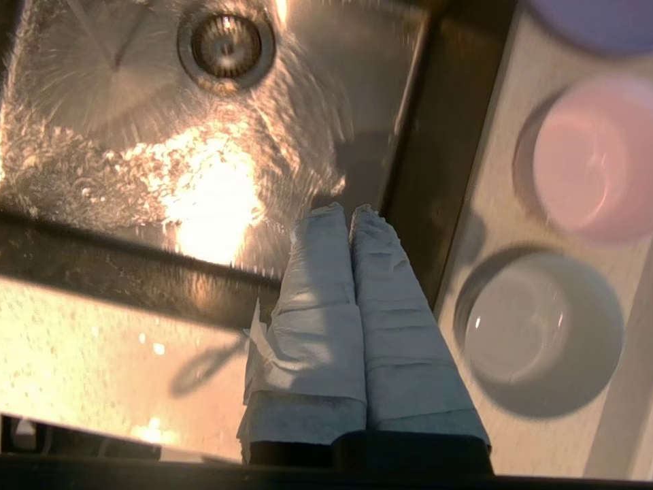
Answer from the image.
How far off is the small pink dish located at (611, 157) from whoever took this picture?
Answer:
14.0 inches
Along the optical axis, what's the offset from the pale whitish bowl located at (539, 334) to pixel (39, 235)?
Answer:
5.0 inches
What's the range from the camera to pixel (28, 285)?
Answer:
12.1 inches
